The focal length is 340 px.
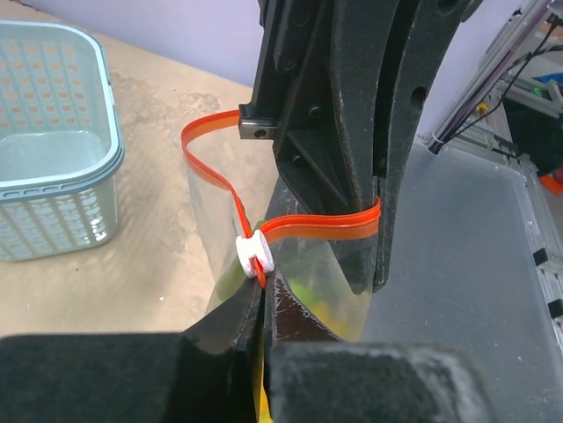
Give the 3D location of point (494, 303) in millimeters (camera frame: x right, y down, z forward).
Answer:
(363, 154, 588)

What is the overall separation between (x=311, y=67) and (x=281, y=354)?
0.124 meters

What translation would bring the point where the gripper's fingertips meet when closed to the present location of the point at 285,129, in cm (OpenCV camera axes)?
(0.8, -6.4, 1.1)

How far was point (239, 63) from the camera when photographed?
0.789 metres

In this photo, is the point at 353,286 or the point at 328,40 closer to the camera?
the point at 328,40

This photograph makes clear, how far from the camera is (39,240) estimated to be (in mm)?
403

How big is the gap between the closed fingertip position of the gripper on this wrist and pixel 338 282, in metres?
0.031

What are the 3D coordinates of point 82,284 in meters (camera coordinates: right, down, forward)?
(-0.265, 0.091, 0.441)

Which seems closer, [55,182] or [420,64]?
[420,64]

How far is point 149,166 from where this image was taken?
0.581 m

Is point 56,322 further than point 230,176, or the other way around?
point 230,176

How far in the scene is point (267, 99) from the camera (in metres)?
0.163

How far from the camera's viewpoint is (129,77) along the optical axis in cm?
70.2

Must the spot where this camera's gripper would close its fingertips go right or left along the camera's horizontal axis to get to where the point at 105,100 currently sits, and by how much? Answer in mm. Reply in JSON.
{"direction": "left", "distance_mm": 211}

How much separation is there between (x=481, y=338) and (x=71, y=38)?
29.69 inches

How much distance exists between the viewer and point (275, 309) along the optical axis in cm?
9.3

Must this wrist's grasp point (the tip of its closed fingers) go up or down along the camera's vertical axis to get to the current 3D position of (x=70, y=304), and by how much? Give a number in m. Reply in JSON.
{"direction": "down", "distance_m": 0.088}

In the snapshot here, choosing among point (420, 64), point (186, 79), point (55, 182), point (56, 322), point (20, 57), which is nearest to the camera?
point (420, 64)

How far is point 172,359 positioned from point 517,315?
0.709 m

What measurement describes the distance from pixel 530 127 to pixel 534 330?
67.7 cm

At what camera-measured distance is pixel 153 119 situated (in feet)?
2.128

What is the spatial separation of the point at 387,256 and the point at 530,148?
1050 millimetres

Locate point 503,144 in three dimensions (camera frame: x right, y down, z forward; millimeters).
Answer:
(599, -193, 931)

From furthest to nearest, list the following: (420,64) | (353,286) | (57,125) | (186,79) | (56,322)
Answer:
(186,79) → (57,125) → (56,322) → (353,286) → (420,64)

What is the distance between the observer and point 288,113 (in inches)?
6.02

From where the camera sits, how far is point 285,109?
158 millimetres

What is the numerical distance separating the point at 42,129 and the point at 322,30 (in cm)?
59.7
